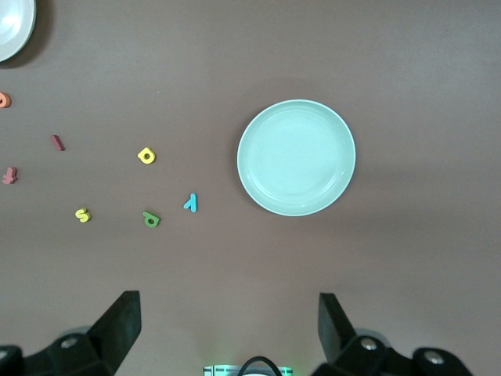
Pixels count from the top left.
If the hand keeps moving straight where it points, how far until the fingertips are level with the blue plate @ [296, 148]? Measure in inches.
15 inches.
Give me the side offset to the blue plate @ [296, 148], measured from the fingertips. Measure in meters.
0.09 meters right.
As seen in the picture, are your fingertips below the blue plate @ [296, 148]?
Yes.
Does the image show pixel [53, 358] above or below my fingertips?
Below.
